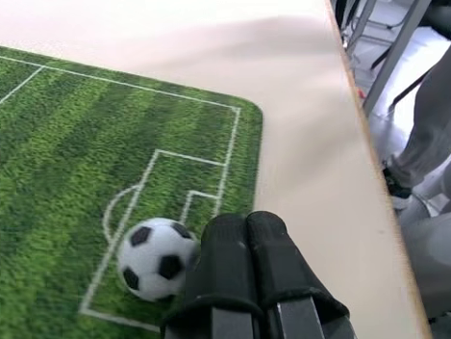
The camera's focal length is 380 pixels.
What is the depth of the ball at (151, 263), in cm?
10.4
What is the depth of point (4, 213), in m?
0.123
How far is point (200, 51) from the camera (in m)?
0.240
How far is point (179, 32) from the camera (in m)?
0.261
